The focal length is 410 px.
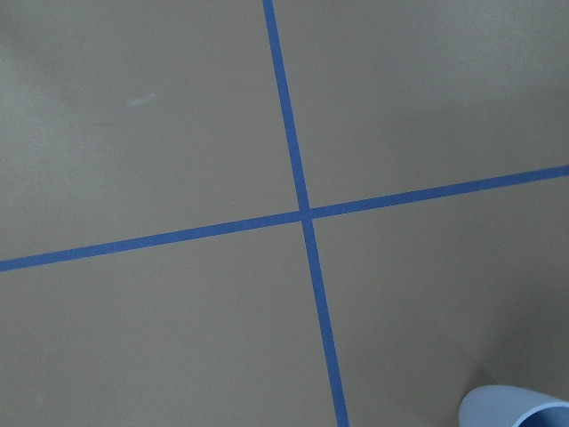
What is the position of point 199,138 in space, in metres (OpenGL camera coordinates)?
(-0.083, 0.076, -0.404)

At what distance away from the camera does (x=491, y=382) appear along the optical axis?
14.15 inches

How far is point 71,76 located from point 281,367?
1.158 ft

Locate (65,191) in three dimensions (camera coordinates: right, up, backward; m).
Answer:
(-0.212, 0.023, -0.399)

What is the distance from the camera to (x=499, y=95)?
1.319 feet

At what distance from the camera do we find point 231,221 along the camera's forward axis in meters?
0.389

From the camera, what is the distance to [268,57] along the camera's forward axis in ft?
1.364

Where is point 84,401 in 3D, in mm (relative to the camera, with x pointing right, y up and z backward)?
(-178, -165, -367)

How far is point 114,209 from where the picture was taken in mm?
395

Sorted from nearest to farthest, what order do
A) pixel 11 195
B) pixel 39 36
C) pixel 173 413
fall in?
pixel 173 413
pixel 11 195
pixel 39 36

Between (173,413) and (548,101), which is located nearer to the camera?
(173,413)

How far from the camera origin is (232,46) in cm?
41.9

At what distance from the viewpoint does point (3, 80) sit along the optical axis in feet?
1.378

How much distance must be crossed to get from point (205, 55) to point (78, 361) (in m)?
0.315

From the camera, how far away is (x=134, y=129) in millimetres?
407

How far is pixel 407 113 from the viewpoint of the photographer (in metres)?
0.402

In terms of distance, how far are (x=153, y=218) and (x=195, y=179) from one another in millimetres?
54

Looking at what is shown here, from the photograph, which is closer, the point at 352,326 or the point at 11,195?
the point at 352,326

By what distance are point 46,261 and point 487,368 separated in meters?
0.412

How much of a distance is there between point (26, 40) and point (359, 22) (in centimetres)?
34.5

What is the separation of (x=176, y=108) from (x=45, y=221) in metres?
0.165

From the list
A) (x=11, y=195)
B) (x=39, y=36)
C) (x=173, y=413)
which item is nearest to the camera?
(x=173, y=413)
